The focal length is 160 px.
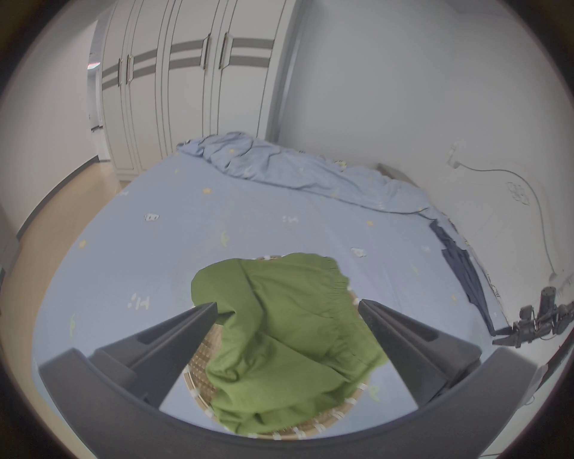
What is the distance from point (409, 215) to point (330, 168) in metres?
0.525

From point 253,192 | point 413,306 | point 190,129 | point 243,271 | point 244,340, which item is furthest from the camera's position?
point 190,129

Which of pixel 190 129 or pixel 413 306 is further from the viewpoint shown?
pixel 190 129

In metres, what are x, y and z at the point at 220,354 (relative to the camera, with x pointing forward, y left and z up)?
(0.127, 0.070, -0.132)

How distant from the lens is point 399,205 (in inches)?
27.47

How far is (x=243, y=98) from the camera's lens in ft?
2.515

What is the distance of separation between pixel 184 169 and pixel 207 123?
56.6 centimetres

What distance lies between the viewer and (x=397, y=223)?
2.038ft

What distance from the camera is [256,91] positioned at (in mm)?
742

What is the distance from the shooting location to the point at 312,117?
125.2cm

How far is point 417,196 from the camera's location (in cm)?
79.1

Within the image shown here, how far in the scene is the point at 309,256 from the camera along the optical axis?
0.832 ft

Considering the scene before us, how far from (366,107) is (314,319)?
1742 mm

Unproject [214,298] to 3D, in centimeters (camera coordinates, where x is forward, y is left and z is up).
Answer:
(15.3, 8.0, -7.6)

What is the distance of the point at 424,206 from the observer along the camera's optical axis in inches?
29.97

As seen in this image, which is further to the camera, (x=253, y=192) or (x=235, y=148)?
(x=235, y=148)

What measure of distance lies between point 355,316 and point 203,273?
227 mm

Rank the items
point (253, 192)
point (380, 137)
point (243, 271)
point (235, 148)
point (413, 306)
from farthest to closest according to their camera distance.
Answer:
1. point (380, 137)
2. point (235, 148)
3. point (253, 192)
4. point (413, 306)
5. point (243, 271)

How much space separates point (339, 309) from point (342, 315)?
10mm

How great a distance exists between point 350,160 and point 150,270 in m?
1.814

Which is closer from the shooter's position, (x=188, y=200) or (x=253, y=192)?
(x=188, y=200)

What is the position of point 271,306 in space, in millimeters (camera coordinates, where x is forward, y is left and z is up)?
(202, 21, -108)

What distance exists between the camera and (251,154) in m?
0.658
